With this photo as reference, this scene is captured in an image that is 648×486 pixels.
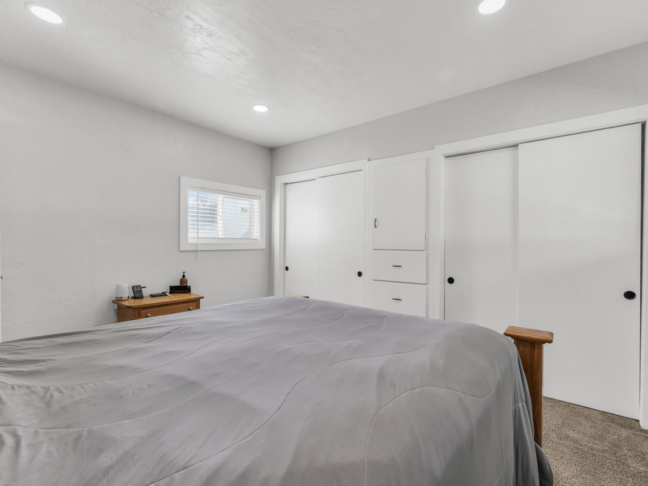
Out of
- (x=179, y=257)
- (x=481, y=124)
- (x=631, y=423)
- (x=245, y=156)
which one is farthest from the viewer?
(x=245, y=156)

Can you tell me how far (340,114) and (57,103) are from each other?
253 cm

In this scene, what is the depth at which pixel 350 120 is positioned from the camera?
3.52m

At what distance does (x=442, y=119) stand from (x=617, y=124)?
1.34 meters

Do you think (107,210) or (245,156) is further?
(245,156)

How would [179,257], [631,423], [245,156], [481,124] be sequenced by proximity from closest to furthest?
[631,423], [481,124], [179,257], [245,156]

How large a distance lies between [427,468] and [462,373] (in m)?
0.38

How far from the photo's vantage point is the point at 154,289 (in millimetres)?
3352

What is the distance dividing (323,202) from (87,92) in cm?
255

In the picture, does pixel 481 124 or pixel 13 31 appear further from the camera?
pixel 481 124

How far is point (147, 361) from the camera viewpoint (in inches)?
39.4

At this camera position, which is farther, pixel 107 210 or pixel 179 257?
pixel 179 257

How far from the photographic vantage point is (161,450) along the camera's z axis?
1.89ft

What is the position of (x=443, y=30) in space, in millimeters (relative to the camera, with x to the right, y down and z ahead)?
(790, -1397, 1974)

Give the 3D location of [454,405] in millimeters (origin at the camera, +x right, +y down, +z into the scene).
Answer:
(348, 430, 796)

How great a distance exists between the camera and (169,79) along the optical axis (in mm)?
2689

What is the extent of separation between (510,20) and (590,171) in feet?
4.15

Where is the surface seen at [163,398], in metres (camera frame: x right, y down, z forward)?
(-0.39, 0.38, 0.77)

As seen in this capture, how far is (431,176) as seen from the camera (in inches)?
121

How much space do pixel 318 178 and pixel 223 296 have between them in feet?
6.36

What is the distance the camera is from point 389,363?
958 millimetres

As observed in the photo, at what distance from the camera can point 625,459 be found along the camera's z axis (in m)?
1.69

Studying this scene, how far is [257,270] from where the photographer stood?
4418 millimetres
